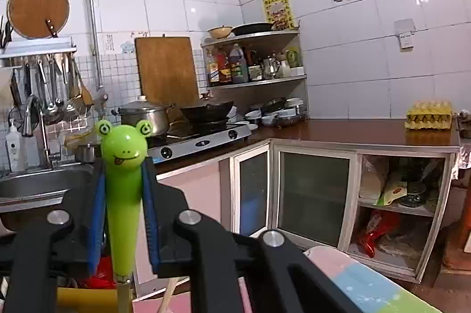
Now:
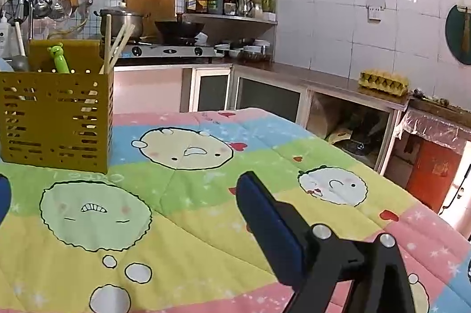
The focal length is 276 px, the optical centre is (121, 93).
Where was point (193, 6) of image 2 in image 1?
[216, 77]
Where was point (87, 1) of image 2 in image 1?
[102, 96]
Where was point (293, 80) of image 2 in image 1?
[339, 146]
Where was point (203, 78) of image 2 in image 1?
[241, 164]
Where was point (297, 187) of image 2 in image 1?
out of view
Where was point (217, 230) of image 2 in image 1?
out of view
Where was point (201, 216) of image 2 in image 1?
out of view
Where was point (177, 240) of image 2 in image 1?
out of view
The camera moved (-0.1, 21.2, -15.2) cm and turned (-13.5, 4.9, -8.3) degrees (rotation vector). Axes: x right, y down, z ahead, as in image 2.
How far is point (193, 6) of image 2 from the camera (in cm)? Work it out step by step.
Same point in image 1: (216, 77)
Lens distortion: too large to triangulate
Depth ≈ 206.1 cm
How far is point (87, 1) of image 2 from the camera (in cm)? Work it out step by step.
Same point in image 1: (102, 96)
Lens distortion: too large to triangulate
Depth ≈ 167.5 cm
